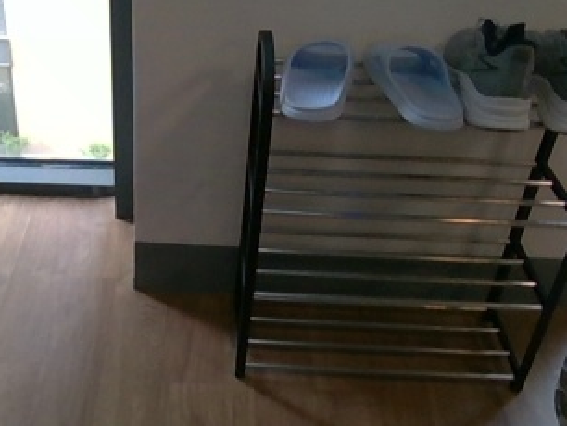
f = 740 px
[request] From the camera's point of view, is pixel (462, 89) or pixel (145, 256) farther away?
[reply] pixel (145, 256)
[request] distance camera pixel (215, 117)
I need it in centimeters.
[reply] 114 cm
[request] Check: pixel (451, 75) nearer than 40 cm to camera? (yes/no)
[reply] no
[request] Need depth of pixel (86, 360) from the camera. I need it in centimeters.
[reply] 115 cm
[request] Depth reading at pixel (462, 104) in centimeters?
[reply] 103 cm
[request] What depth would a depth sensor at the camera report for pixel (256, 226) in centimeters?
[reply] 103 cm
